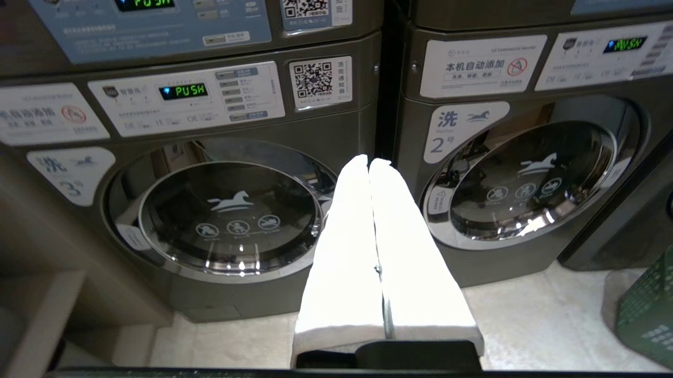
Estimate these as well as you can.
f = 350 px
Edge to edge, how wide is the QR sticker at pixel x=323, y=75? roughly 9.9cm
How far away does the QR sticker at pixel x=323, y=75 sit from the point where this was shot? Roughly 56.5cm from the viewpoint.
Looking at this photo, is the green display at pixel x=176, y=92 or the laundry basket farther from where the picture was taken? Looks like the laundry basket.
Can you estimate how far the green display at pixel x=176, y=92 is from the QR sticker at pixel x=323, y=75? The distance is about 23.4cm.
